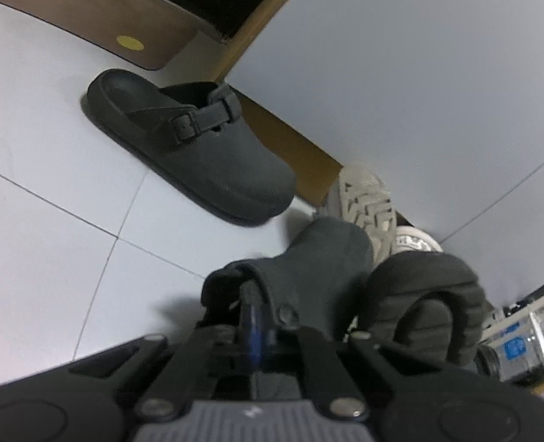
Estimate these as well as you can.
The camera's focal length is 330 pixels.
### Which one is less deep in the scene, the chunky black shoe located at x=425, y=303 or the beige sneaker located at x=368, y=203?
chunky black shoe

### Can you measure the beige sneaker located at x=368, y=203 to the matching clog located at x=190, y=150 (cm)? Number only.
22

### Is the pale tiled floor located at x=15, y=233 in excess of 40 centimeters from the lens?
no

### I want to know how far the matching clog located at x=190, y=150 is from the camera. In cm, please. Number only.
33

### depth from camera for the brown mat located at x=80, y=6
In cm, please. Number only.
45

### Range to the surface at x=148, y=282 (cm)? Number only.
26

